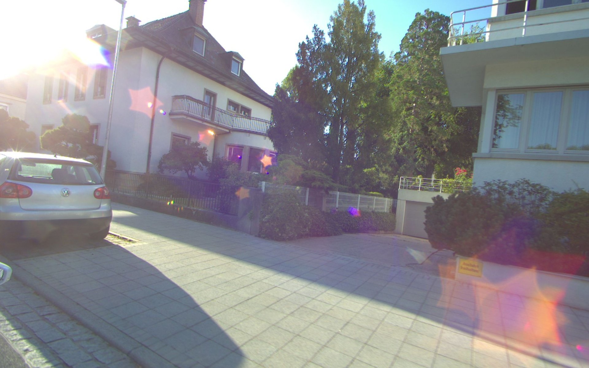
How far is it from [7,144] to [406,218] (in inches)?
1055

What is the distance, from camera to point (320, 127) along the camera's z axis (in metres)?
12.9

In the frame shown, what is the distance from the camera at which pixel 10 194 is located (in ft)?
14.8

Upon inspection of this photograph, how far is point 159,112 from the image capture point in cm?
1686

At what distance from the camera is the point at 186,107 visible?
18.4 m

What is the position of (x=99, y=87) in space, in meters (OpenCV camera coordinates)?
(-11.72, -6.02, 18.11)

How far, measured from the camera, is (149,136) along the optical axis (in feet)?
54.1

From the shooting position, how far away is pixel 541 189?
656 cm

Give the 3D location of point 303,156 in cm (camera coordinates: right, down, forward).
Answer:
(35, -153, 1354)

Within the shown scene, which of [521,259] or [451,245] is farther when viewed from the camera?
[451,245]

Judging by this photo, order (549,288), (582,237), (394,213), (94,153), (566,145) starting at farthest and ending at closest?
1. (394,213)
2. (94,153)
3. (566,145)
4. (582,237)
5. (549,288)

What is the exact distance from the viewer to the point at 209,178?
18.9 m

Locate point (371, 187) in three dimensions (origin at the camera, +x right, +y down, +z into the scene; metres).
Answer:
(5.69, -0.33, 22.69)

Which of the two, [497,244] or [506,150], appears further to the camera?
[506,150]

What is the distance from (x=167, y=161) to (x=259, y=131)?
9.86 metres

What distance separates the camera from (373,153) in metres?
14.9

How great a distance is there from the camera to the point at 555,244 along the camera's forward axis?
4885mm

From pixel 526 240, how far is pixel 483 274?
84cm

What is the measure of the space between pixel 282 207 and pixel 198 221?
2.86 metres

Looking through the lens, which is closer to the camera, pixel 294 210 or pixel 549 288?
pixel 549 288

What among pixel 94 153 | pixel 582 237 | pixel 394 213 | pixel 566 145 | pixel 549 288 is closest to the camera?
pixel 549 288

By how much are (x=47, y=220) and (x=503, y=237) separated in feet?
23.5

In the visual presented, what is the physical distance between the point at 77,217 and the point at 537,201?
31.1 ft
